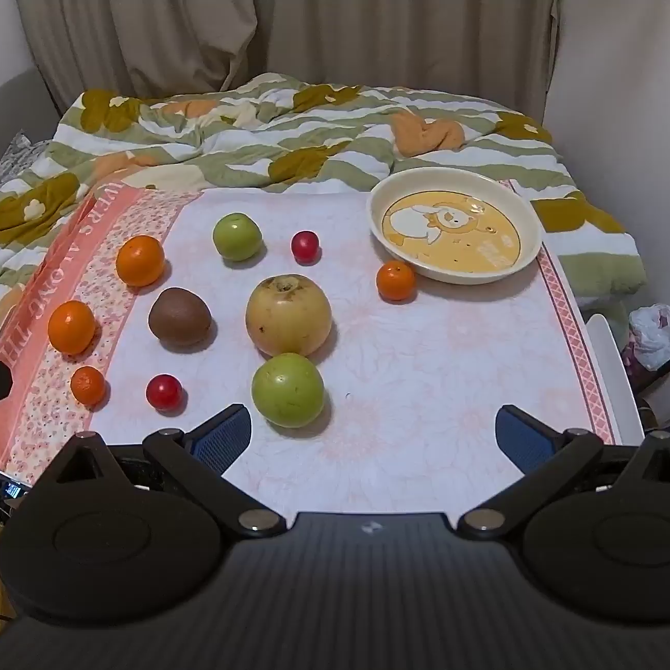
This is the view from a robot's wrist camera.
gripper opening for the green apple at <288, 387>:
5.2 cm
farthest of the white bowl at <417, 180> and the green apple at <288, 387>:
the white bowl
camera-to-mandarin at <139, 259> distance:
35.4 cm
